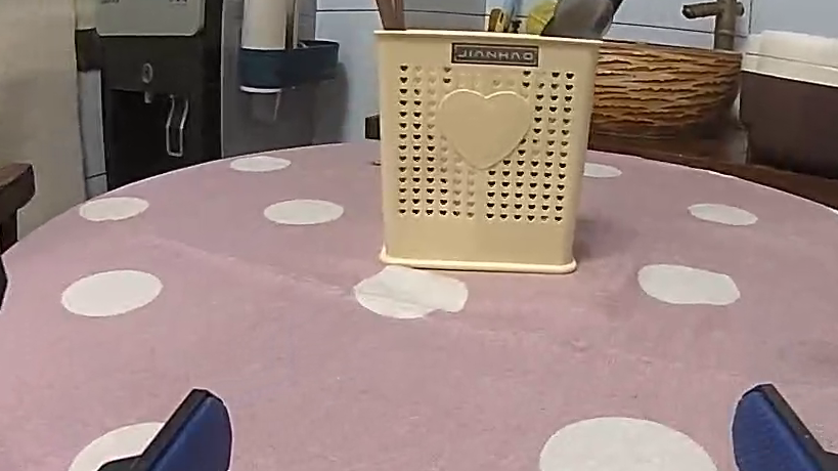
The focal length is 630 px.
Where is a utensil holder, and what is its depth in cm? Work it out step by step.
Pixel: (482, 114)
Endpoints: (380, 146), (585, 156)
Span in pixels = sqrt((585 - 380)^2 + (156 - 146)^2) = 205 px
True span ≈ 13.0 cm
Distance = focal length * true span / span in pixels = 630 * 13.0 / 205 = 40.0 cm
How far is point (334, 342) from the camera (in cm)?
31.5
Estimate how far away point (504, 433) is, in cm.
24.9
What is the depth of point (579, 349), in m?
0.32
